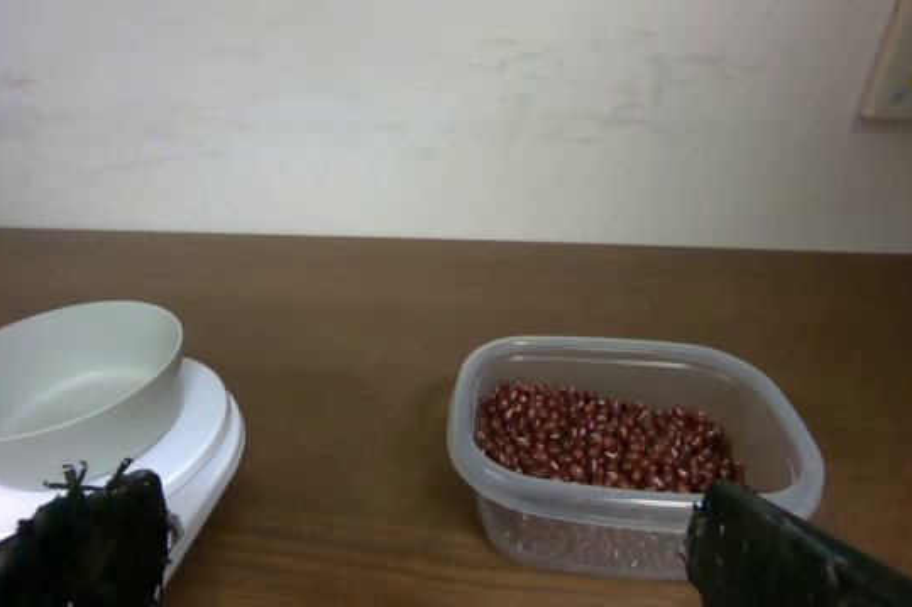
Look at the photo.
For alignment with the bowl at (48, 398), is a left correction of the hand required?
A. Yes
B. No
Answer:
A.
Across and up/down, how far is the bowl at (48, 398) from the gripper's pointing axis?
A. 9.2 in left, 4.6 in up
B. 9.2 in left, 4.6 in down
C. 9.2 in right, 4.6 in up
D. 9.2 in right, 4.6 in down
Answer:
B.
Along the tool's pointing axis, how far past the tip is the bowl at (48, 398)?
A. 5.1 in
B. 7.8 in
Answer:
B.
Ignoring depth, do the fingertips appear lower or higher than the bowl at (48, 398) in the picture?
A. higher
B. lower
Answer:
B.
